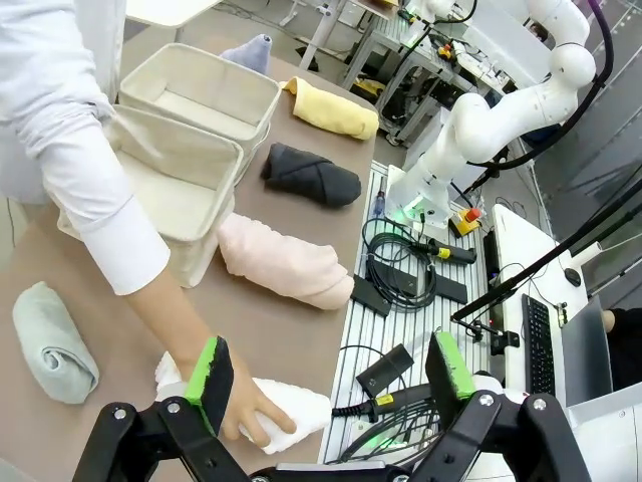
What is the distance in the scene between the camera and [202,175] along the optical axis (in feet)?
2.137

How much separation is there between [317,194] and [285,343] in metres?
0.316

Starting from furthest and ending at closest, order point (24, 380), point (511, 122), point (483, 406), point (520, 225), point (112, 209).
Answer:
point (520, 225), point (511, 122), point (24, 380), point (112, 209), point (483, 406)

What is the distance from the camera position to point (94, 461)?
68 millimetres

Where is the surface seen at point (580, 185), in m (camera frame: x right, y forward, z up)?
(2.520, 2.831, 0.570)

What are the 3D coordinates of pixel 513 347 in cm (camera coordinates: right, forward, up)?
(55.1, 90.0, -29.3)

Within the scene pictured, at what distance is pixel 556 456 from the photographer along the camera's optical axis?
0.067 m

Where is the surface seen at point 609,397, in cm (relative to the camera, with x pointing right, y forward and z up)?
(57.6, 50.4, -30.2)

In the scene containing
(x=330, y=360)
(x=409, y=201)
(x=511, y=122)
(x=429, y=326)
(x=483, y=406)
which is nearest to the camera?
(x=483, y=406)

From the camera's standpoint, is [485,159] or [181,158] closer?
[181,158]

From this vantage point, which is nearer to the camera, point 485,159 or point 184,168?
point 184,168

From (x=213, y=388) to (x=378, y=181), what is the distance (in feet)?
3.518

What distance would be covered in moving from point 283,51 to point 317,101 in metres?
2.388

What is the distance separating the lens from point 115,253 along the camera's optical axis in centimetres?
34.8

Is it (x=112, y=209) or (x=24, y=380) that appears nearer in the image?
(x=112, y=209)

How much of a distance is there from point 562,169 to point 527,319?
3.033 metres

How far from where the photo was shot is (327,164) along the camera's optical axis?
2.419ft

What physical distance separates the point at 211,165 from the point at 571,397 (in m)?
1.177

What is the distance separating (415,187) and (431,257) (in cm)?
21.1

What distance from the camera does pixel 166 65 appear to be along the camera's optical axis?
69.8 cm

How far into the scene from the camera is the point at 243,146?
0.611m

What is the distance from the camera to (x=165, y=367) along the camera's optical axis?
468mm

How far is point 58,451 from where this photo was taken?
0.351 m
